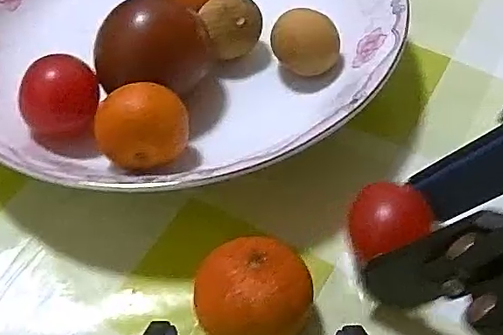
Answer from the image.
> If I pad the canvas so the red tomato near 58,95 ends up centred, which side needs no padding, right or left?
A. left B. right
B.
> To stop the red tomato near 58,95 from being pushed sideways into the small tan-brown round fruit near 305,36, which side of the red tomato near 58,95 should a stopper go on, left or right, as the camera sees it?
A. left B. right
B.
> If this photo were rotated 180 degrees, which would then sit nearer the bottom edge, the small tan-brown round fruit near 305,36 or the red tomato near 58,95?
A. the small tan-brown round fruit B. the red tomato
A.
